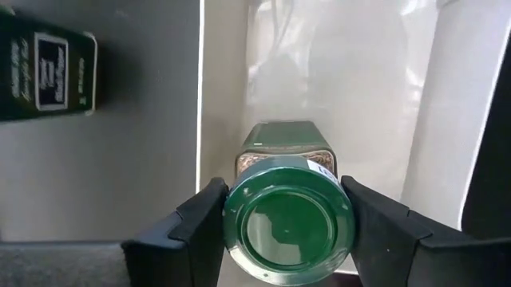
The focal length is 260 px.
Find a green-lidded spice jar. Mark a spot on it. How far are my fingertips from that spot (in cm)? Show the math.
Where the fingertips would meet: pixel (281, 191), depth ≈ 11.0 cm
Green-lidded spice jar: pixel (49, 54), depth ≈ 15.2 cm
Forward = object depth - fingertip depth = 15.2 - 11.0 = 4.2 cm
Right of the fingertips ≈ -13.5 cm
Down from the fingertips ≈ -7.4 cm
Total distance = √(forward² + right² + down²) = √(4.2² + (-13.5)² + (-7.4)²) = 16.0 cm
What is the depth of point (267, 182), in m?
0.087
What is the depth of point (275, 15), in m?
0.179
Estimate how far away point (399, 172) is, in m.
0.196
